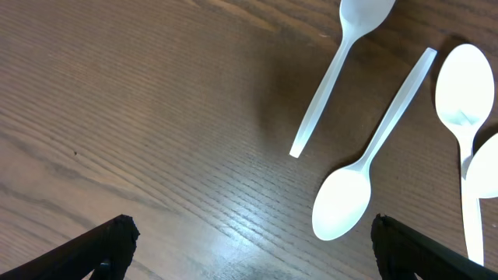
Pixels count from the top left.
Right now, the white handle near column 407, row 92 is 6.8 in from the gripper tips.
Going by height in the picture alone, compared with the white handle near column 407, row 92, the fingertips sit lower.
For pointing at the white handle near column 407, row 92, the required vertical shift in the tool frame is up.
